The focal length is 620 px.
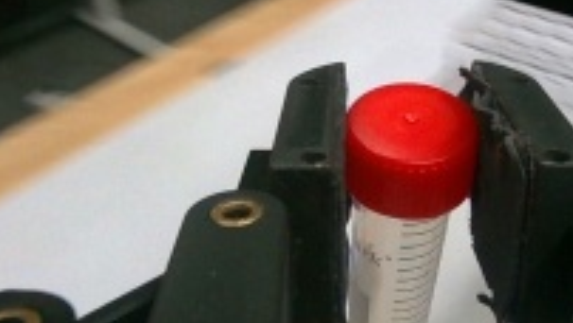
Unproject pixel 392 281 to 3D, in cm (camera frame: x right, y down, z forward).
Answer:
(1.7, 1.9, 10.1)

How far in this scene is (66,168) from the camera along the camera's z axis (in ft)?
1.520

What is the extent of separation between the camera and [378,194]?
0.091m

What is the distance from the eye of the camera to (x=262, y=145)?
0.465 meters

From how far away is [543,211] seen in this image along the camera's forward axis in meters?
0.073

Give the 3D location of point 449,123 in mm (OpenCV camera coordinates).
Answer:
(25, -6, 93)

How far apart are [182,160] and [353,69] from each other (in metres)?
0.173

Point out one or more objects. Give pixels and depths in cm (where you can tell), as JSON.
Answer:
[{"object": "clear graduated tube", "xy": [392, 304]}, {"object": "red cap", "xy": [407, 148], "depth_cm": 8.9}]

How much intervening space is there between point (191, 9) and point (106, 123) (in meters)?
1.540

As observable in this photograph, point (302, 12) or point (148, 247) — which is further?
point (302, 12)

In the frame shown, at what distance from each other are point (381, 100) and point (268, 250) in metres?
0.040

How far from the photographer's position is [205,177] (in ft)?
1.455

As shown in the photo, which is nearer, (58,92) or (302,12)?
(302,12)

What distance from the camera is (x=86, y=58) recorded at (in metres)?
1.816

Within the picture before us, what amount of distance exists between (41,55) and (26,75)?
0.114m

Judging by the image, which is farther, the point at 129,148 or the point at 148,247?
the point at 129,148

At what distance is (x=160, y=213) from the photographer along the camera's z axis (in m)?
0.420

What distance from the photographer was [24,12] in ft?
6.666
